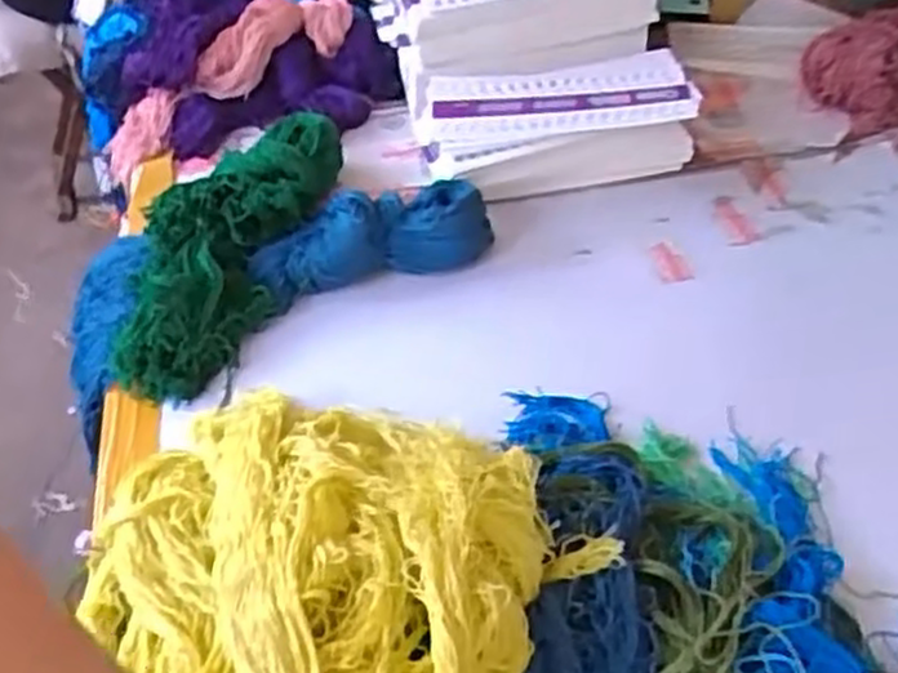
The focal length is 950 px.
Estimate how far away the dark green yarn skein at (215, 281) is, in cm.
85.1
